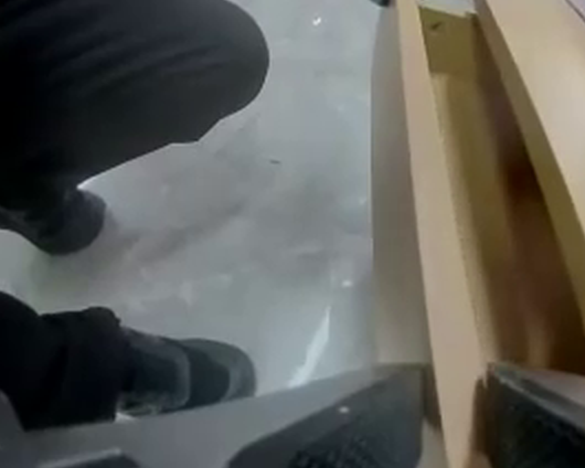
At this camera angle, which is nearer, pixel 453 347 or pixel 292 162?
pixel 453 347

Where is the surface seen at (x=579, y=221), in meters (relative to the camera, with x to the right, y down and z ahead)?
(0.100, -0.002, 0.088)

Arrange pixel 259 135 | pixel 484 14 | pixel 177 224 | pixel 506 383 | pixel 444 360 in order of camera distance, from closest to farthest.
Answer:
pixel 506 383
pixel 444 360
pixel 484 14
pixel 177 224
pixel 259 135

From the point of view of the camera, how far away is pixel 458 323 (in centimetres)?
10.6

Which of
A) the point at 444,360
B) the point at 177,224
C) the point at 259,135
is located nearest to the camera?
the point at 444,360

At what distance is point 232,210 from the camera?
2.101ft

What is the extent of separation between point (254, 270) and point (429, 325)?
1.614ft

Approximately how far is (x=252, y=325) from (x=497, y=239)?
42.5cm

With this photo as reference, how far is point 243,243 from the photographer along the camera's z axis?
61.0 cm

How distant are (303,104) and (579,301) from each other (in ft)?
2.49

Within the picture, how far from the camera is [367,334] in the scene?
0.53 meters

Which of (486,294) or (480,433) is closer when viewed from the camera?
(480,433)

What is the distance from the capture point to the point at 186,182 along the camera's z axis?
0.67 metres

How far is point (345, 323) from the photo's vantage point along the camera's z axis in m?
0.54

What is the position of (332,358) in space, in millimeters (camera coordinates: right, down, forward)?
(51, 192, 515)

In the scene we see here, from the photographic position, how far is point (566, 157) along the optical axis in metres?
0.10

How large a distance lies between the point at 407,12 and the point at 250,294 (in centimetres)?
47.6

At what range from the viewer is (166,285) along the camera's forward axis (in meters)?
0.58

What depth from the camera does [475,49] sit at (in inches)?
9.42

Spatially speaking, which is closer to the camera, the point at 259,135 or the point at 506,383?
the point at 506,383

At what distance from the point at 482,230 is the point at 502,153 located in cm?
8.1

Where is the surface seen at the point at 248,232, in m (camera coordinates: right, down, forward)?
(-0.077, -0.002, 0.620)

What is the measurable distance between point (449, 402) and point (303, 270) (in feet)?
1.60
